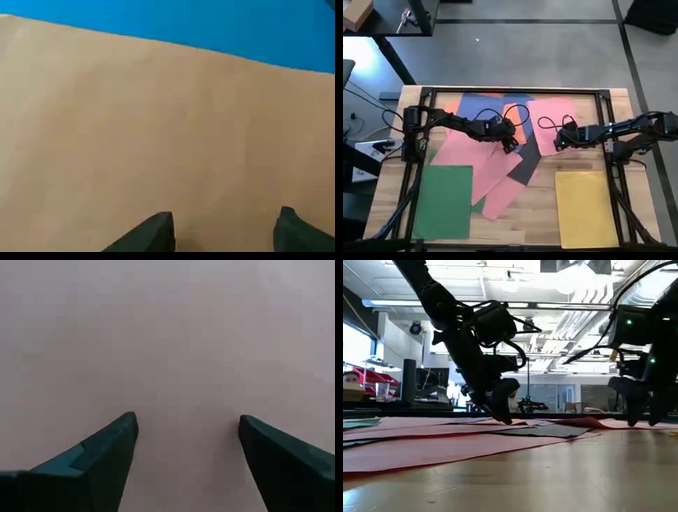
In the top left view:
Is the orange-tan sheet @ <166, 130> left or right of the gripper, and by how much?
Left by 2.0 centimeters.

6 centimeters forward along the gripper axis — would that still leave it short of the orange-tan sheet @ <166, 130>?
Nope.

